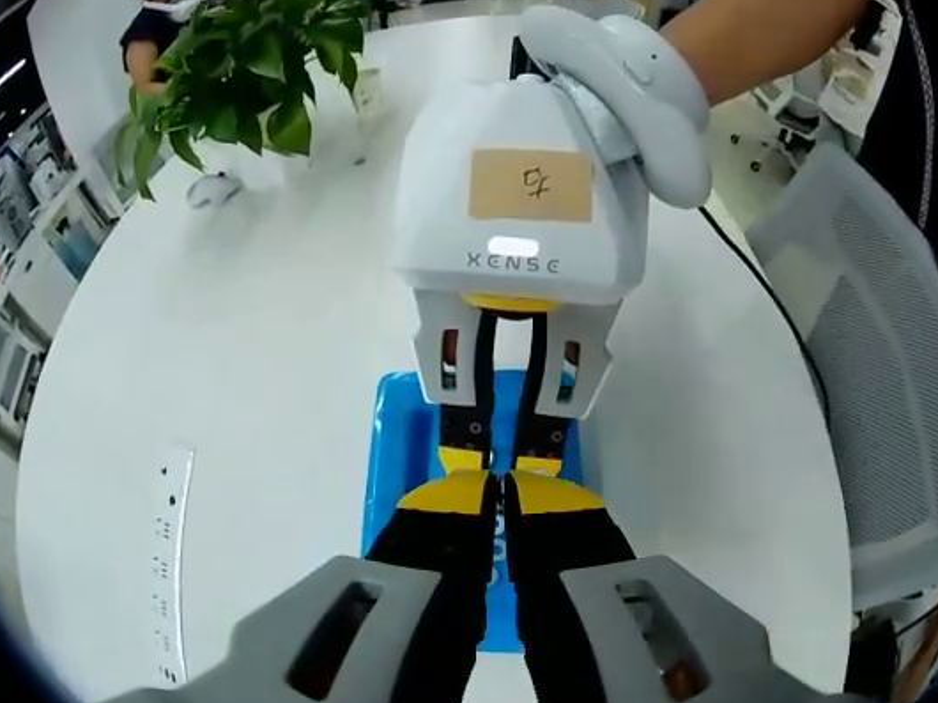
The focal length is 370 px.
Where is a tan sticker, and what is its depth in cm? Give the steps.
Pixel: (515, 185)
Edges: (472, 183), (592, 187)
Size in pixels = √((592 − 472)² + (187 − 183)²) = 120 px
Real size ≈ 2.5 cm
Distance = focal length × real size / size in pixels = 370 × 2.5 / 120 = 7.7 cm
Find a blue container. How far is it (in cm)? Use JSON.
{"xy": [406, 424], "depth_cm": 24.7}
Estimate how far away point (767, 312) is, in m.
0.30
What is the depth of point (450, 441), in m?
0.16
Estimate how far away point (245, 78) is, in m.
0.29
